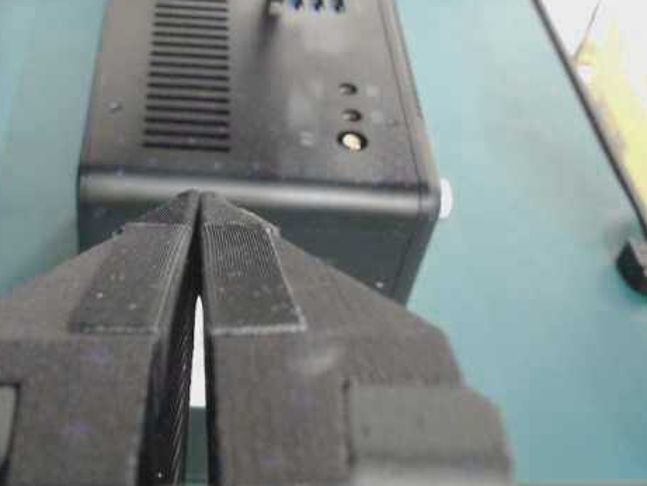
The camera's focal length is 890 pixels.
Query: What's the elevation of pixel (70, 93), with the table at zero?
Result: 0.000 meters.
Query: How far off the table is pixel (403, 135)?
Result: 0.191 meters.
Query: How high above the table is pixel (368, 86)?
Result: 0.191 meters.
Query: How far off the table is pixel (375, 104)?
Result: 0.191 meters.
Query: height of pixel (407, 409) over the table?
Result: 0.336 meters.
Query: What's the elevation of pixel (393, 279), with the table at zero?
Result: 0.154 meters.
